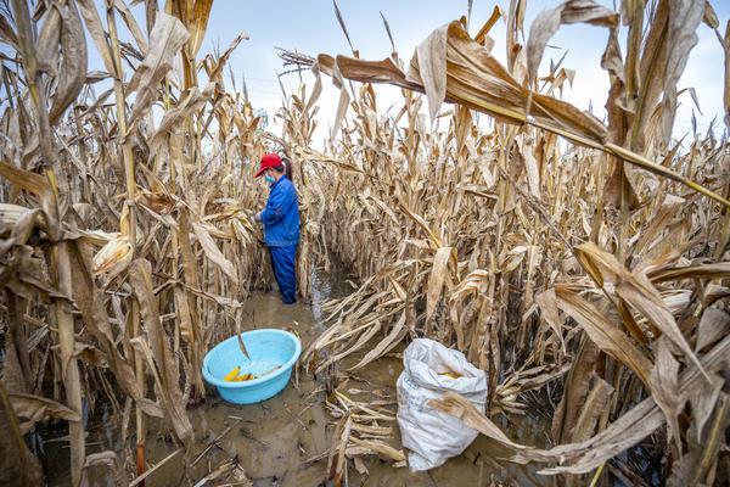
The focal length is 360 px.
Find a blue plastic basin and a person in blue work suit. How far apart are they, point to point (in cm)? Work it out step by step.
Blue plastic basin: at (258, 364), depth ≈ 264.0 cm
Person in blue work suit: at (281, 223), depth ≈ 352.9 cm
Offset across the image ≈ 107.3 cm
Depth offset = 352.9 − 264.0 = 88.9 cm
Total distance = √(offset across the image² + depth offset²) = √(107.3² + 88.9²) = 139.3 cm
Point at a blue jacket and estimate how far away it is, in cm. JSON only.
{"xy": [281, 214], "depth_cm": 341.9}
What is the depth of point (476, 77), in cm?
121.1
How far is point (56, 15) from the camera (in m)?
1.209
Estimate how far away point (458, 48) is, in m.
1.203
